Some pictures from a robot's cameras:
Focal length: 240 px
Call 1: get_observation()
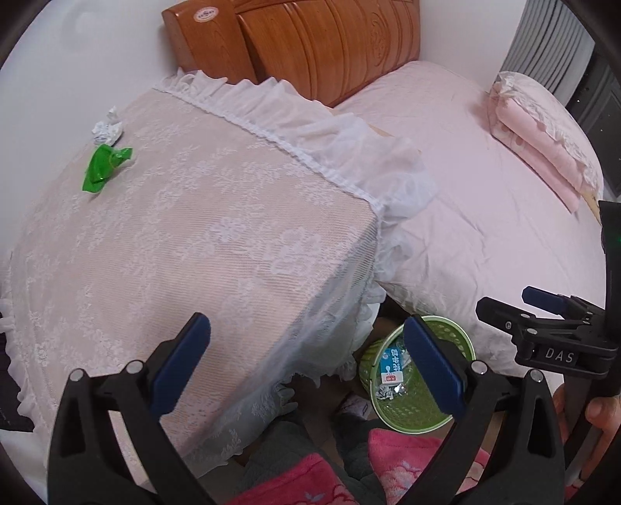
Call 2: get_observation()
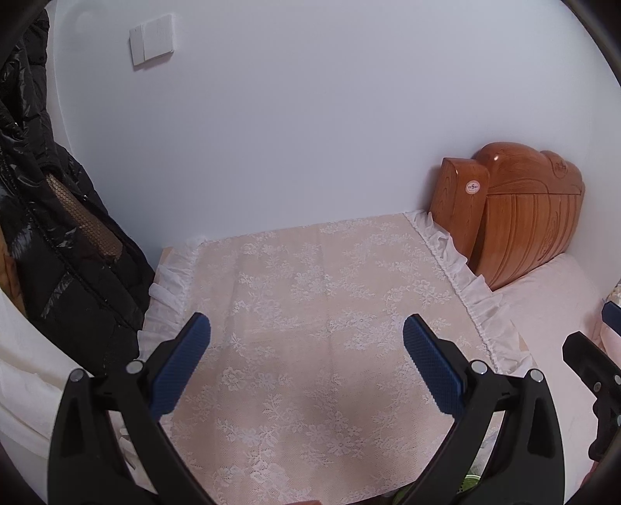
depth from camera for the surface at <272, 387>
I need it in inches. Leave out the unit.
12.7
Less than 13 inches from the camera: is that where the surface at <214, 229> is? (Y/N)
N
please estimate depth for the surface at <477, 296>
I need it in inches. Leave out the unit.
15.9
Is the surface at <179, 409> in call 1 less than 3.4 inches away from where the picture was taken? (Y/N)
N
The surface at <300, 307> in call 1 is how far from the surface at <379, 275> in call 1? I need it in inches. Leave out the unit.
6.1
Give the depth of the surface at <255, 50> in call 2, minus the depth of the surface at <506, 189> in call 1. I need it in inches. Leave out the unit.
-12.1
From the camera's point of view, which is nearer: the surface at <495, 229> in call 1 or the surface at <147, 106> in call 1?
surface at <147, 106> in call 1
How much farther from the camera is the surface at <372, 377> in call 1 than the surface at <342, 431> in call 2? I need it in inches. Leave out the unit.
5.6
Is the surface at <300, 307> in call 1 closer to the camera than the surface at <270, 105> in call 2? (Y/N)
Y
